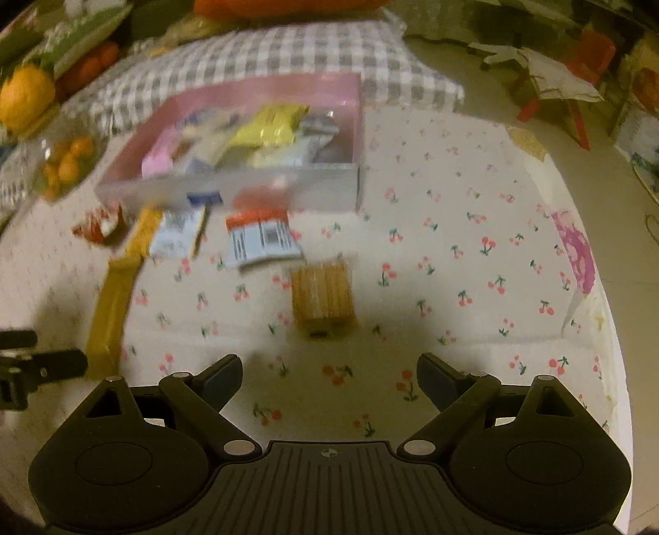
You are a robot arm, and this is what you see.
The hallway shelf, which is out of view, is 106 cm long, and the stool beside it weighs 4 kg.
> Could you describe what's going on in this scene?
A black two-fingered gripper hovers over a table covered with a cherry-print cloth, where several wrapped snacks and packets are scattered. Behind them sits a pink and clear box holding more packets, next to a bowl of orange fruit. A checkered cushion and a small red chair are visible further back.
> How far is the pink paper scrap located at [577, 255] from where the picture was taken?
20.8 cm
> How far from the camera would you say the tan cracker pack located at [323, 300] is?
17.8 cm
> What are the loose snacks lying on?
A white cherry-print tablecloth
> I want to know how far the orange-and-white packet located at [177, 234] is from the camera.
22.6 cm
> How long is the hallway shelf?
106 cm
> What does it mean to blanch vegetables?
Boil briefly, then chill in ice water
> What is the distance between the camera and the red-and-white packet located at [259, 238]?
20.8 cm
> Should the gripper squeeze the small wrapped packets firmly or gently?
Gently
